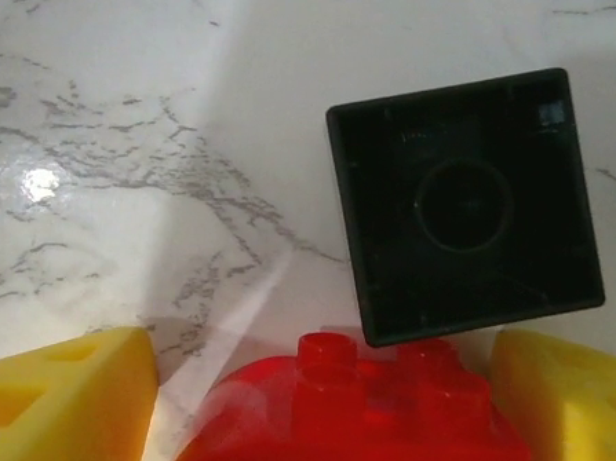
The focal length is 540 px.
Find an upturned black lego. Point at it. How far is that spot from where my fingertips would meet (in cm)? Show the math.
Where the fingertips would meet: pixel (321, 355), depth ~ 9.5 cm
Upturned black lego: pixel (463, 204), depth ~ 7.2 cm
Forward = object depth - fingertip depth = 7.2 - 9.5 = -2.3 cm
Right of the fingertips ~ 1.9 cm
Down from the fingertips ~ -2.7 cm
Distance = sqrt(forward**2 + right**2 + down**2) = sqrt((-2.3)**2 + 1.9**2 + (-2.7)**2) = 4.0 cm
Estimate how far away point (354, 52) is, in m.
0.09
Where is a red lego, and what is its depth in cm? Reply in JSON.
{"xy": [346, 438], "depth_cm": 6.3}
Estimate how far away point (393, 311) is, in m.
0.07
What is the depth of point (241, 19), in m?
0.09
